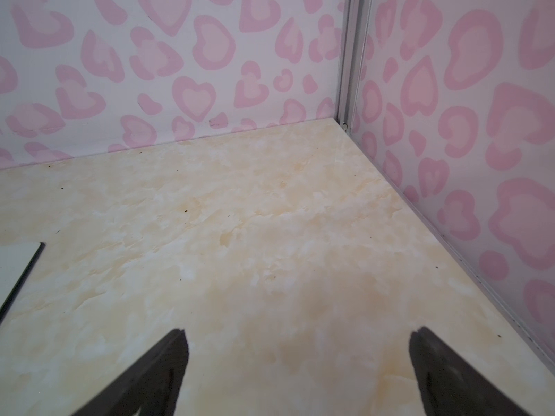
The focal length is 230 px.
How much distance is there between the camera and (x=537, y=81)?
0.191 metres

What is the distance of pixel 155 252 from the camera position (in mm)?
280

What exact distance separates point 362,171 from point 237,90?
0.905 ft

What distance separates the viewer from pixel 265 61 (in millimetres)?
431

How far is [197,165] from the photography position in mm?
395

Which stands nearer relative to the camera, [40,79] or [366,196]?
[366,196]

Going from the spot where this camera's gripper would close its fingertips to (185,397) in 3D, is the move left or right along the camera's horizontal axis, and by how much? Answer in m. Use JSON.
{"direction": "left", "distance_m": 0.076}

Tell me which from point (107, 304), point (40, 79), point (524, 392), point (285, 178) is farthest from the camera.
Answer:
point (40, 79)

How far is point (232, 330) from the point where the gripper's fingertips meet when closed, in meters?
0.139

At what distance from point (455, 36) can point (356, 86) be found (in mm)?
217

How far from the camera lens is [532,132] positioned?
0.661ft

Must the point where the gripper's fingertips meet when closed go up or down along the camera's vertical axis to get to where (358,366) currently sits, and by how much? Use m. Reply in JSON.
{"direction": "down", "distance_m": 0.070}

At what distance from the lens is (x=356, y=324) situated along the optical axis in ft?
0.678

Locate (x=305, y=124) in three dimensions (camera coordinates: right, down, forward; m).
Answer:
(0.058, -0.157, 0.468)

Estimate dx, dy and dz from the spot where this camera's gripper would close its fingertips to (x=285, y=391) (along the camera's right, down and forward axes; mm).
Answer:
(0, 82, 86)

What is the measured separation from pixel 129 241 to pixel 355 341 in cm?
27.1

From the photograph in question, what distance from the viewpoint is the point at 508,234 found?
23.7 cm

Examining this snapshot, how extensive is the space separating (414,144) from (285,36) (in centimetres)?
28.4

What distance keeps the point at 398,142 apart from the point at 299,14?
265 mm

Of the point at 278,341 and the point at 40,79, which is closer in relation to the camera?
the point at 278,341

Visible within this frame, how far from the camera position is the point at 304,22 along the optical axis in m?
0.404

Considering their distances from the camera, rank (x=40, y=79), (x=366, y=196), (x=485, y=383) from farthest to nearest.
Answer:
(x=40, y=79)
(x=366, y=196)
(x=485, y=383)

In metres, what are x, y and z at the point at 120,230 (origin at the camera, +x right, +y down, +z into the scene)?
(-0.193, 0.026, 0.307)

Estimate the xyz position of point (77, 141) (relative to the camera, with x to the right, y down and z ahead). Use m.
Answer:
(-0.354, -0.111, 0.450)

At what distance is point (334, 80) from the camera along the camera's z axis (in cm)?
47.7

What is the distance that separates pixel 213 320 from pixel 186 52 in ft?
1.288

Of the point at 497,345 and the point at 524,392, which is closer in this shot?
the point at 524,392
